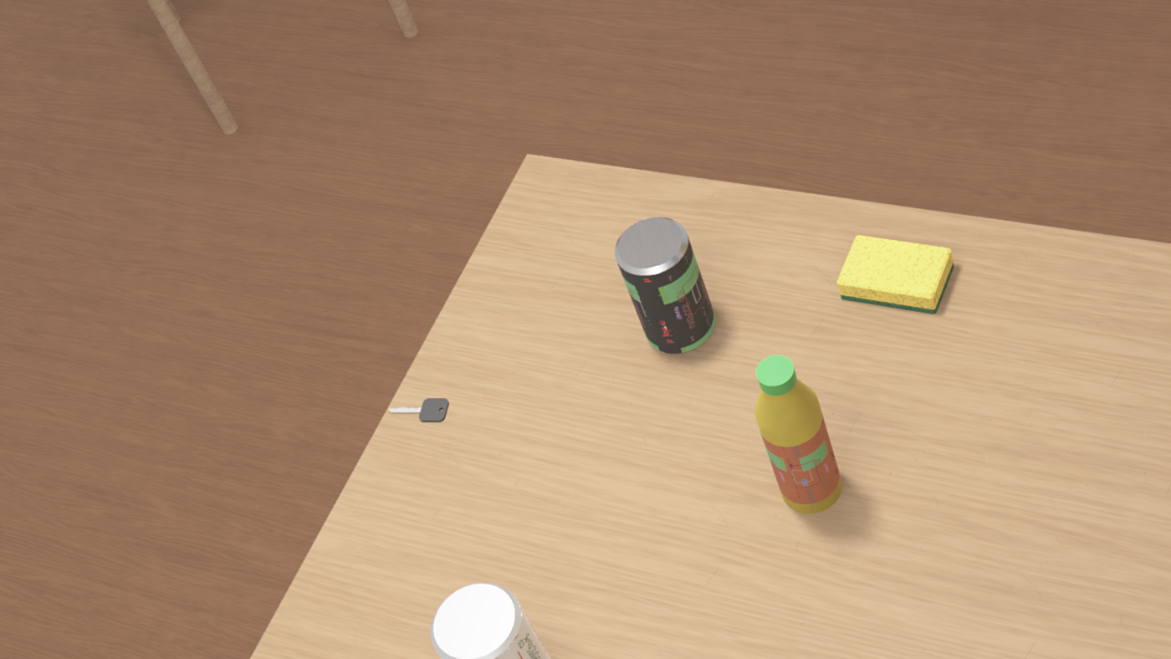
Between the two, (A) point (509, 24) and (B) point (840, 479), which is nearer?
(B) point (840, 479)

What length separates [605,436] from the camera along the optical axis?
1.715 m

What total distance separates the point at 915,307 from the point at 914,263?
40 mm

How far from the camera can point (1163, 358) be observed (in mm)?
1612

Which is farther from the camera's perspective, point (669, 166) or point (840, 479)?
point (669, 166)

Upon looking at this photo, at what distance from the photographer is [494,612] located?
58.98 inches

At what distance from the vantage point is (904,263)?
171.4cm

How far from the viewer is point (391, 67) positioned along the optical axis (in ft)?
11.675

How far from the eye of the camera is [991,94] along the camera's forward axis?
10.242ft

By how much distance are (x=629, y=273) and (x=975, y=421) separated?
320 millimetres

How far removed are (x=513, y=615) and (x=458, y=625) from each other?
45 millimetres

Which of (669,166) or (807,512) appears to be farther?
(669,166)

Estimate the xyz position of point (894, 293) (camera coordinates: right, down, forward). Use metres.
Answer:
(0.272, -0.031, 1.700)

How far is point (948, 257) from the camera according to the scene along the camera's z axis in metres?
1.708

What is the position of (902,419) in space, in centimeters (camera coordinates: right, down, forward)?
(27.0, 7.7, 164.3)

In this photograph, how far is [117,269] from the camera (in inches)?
134.45

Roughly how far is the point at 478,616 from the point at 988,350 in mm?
504
